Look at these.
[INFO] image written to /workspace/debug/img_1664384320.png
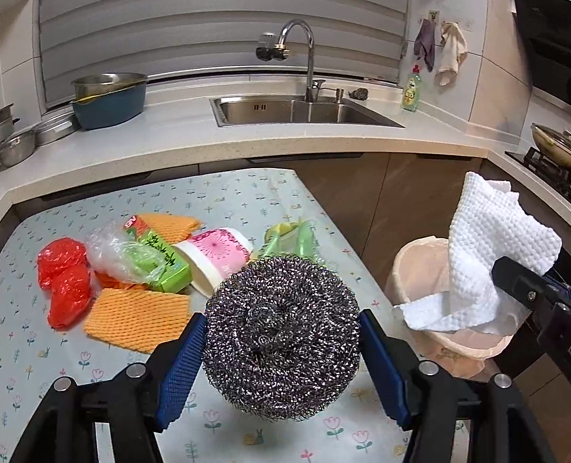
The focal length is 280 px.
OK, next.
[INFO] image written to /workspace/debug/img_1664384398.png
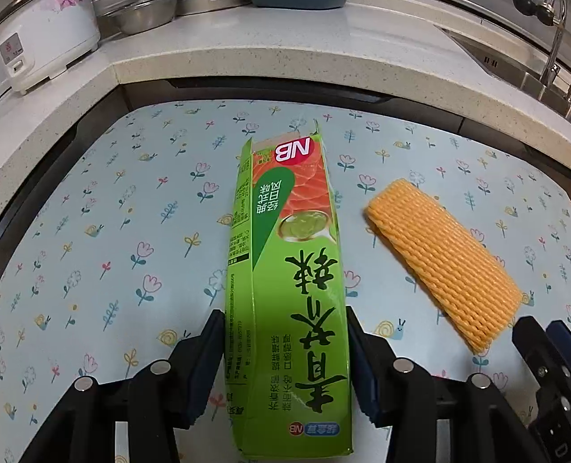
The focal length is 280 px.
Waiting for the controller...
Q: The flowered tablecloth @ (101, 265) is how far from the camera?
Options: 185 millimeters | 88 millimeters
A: 185 millimeters
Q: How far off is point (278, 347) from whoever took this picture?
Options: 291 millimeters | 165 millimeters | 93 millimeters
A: 93 millimeters
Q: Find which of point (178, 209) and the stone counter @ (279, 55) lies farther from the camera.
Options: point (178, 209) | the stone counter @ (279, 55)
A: the stone counter @ (279, 55)
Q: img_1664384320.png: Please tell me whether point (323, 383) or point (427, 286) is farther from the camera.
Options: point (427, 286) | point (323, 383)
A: point (427, 286)
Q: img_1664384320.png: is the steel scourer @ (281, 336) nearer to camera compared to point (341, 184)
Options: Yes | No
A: Yes
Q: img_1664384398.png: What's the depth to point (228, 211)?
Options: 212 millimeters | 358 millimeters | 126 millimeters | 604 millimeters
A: 212 millimeters
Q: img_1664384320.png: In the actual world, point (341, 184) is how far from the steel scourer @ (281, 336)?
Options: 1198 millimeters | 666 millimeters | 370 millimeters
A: 666 millimeters
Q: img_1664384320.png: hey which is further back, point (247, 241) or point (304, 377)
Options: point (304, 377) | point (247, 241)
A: point (247, 241)
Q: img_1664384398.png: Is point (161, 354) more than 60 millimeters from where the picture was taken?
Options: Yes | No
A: Yes
